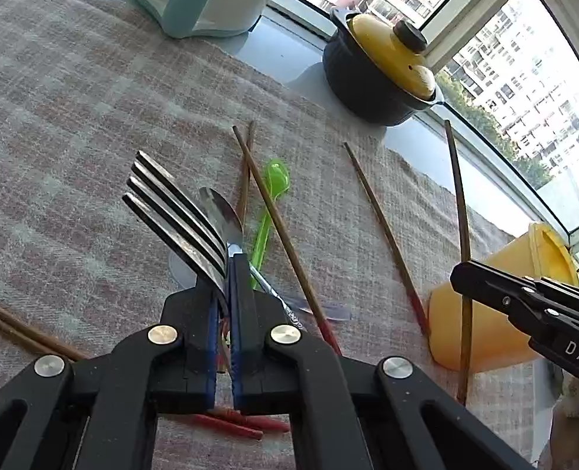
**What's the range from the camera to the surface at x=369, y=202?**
14.6 inches

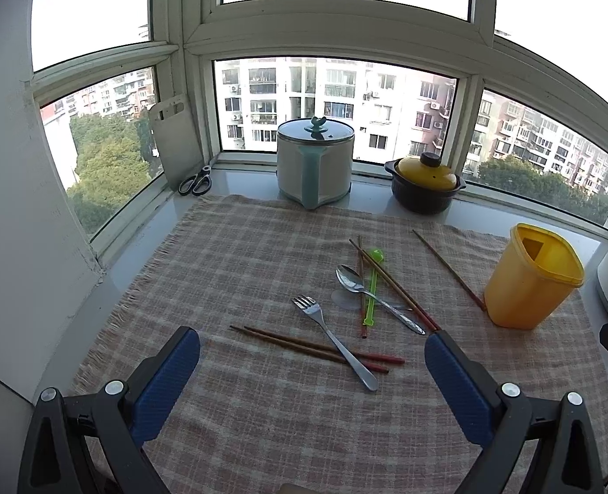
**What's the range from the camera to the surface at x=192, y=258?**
18.0 inches

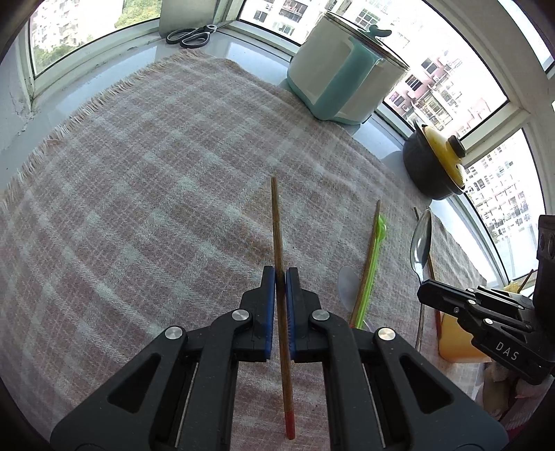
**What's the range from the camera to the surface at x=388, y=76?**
8.7 inches

